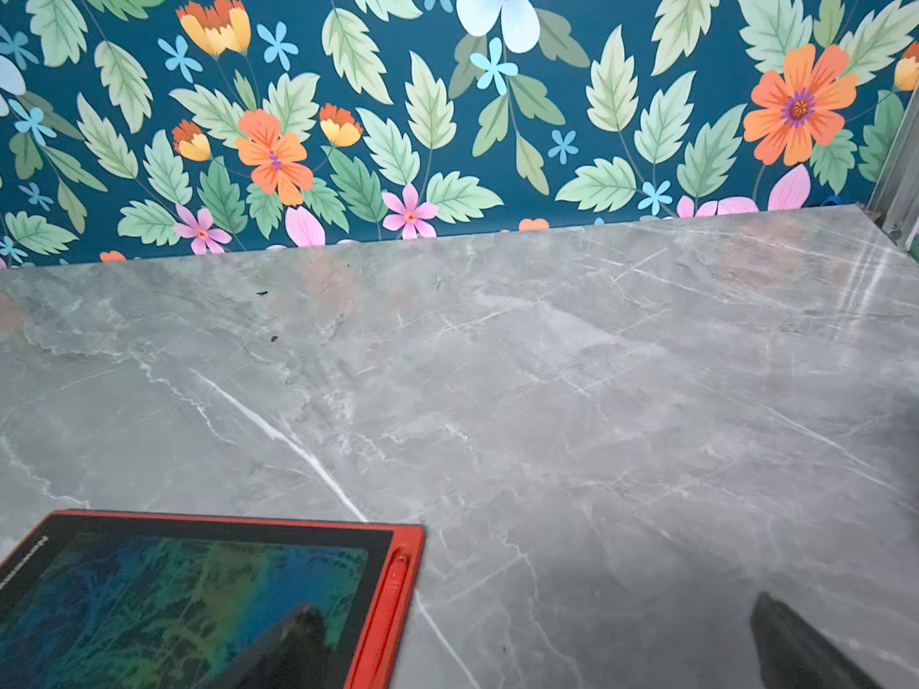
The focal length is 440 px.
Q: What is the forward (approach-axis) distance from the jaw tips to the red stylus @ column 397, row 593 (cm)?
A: Close to 7.9 cm.
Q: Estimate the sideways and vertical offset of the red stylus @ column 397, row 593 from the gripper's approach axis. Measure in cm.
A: It's 5.5 cm left and 8.4 cm down.
